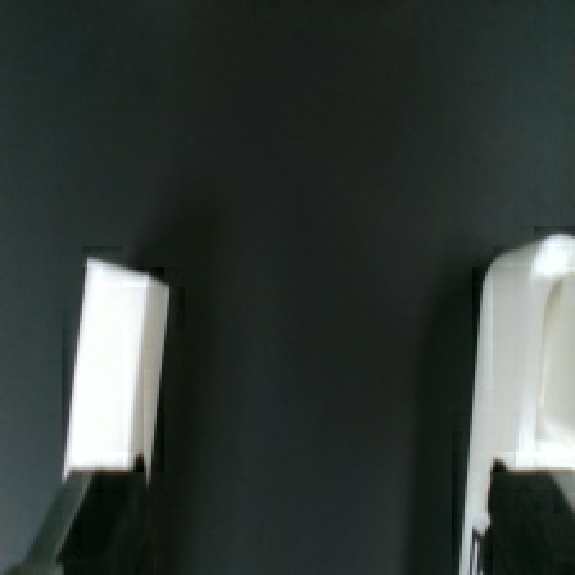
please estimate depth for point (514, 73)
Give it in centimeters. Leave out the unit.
18.0
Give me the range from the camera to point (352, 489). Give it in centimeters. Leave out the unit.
16.7
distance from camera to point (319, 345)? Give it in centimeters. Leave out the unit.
16.9
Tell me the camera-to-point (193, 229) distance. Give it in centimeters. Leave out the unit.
16.8
